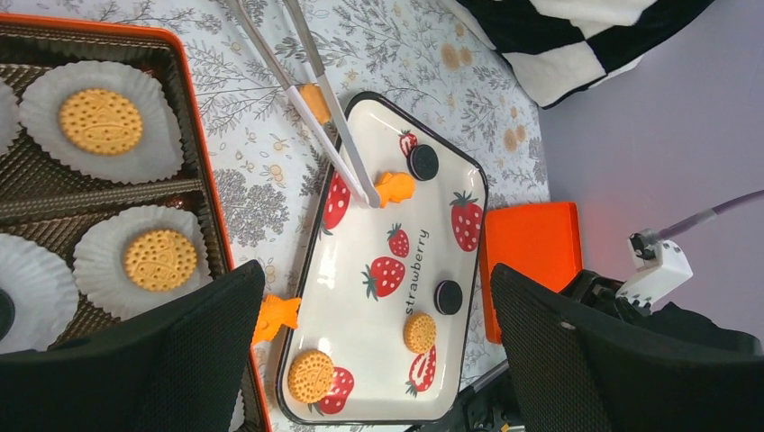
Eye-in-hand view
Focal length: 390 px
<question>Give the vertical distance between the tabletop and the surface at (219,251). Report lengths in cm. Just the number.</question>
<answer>4.8</answer>
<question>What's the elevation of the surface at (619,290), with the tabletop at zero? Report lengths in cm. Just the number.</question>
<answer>21.2</answer>
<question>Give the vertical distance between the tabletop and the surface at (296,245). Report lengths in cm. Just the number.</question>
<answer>0.0</answer>
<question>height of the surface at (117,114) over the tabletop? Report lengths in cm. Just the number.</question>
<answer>1.7</answer>
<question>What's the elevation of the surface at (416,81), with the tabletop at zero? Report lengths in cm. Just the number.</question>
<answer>0.0</answer>
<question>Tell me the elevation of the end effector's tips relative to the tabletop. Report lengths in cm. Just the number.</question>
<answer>23.3</answer>
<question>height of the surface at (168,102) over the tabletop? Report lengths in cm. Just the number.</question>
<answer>1.8</answer>
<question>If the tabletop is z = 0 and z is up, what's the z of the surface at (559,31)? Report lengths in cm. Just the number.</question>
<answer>12.7</answer>
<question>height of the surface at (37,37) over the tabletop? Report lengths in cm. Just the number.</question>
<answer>3.9</answer>
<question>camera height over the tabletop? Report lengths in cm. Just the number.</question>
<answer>34.9</answer>
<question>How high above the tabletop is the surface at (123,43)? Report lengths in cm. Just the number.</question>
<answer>4.1</answer>
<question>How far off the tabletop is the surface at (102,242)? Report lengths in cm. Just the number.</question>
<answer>1.6</answer>
